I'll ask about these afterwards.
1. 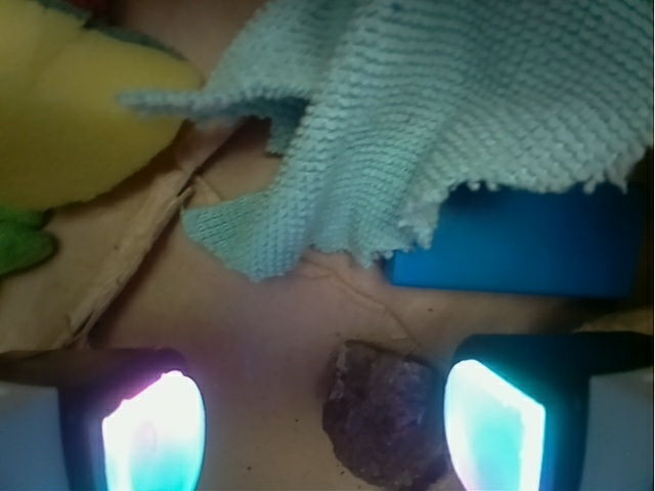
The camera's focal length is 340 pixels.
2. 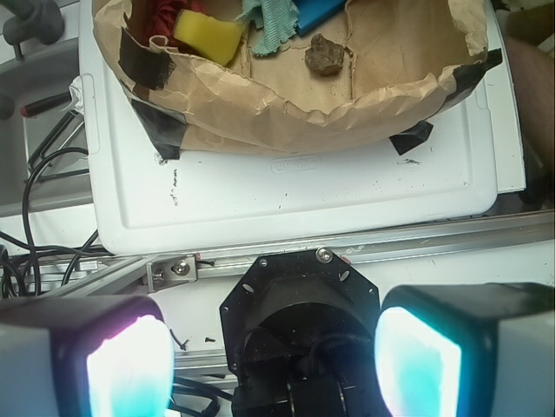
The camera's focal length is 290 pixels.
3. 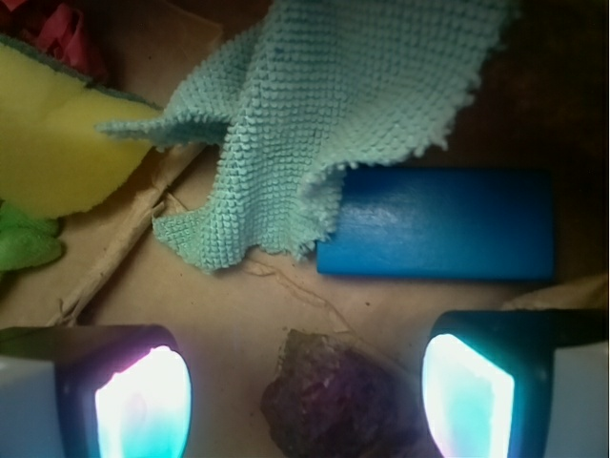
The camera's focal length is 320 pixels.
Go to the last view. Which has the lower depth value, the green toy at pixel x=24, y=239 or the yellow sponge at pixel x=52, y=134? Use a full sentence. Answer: Depth-wise, of the green toy at pixel x=24, y=239 and the yellow sponge at pixel x=52, y=134, the nearer is the yellow sponge.
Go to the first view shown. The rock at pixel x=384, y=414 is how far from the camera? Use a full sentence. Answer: Seen from the camera, the rock at pixel x=384, y=414 lies at a depth of 6.9cm.
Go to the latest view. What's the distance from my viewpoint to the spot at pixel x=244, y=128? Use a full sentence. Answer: In camera coordinates, the spot at pixel x=244, y=128 has a depth of 7.4cm.
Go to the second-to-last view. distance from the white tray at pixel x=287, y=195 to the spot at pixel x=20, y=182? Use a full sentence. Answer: Measured in 3D, the distance from the white tray at pixel x=287, y=195 to the spot at pixel x=20, y=182 is 36.0cm.
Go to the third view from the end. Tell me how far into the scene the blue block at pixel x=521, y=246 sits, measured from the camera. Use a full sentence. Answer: The scene depth at the blue block at pixel x=521, y=246 is 7.5cm.
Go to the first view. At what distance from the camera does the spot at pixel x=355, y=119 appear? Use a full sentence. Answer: The estimated depth of the spot at pixel x=355, y=119 from the camera is 6.1cm.
